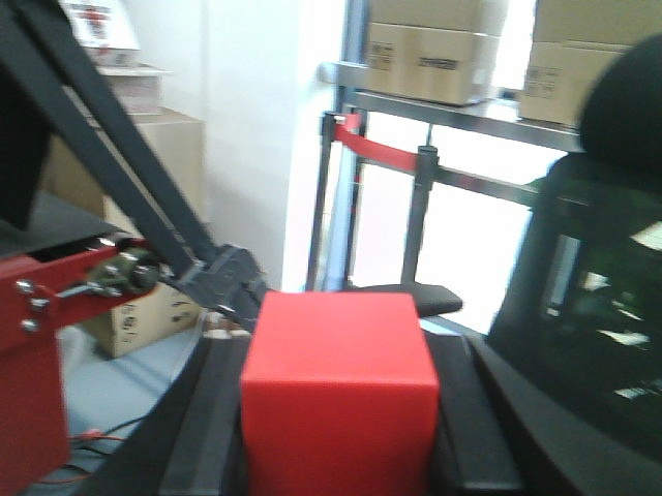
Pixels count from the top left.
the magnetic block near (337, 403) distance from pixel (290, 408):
0.8 centimetres
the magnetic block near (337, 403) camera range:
8.0 centimetres
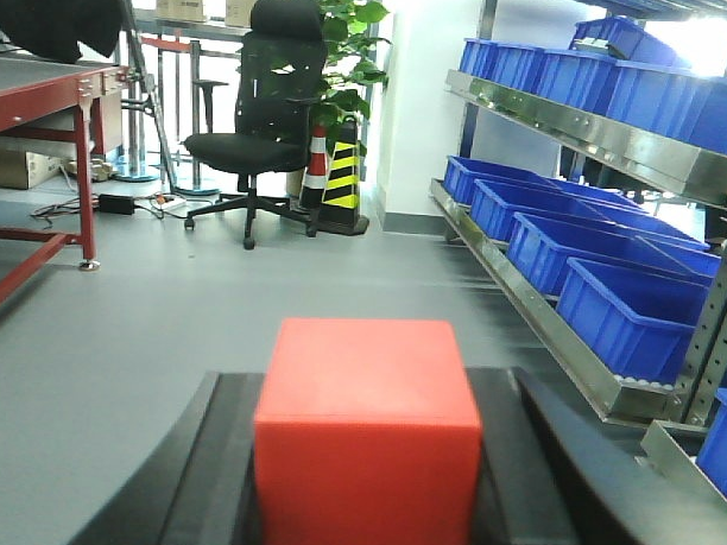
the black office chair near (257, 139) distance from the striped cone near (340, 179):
52.9 centimetres
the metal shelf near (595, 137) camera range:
158.4 centimetres
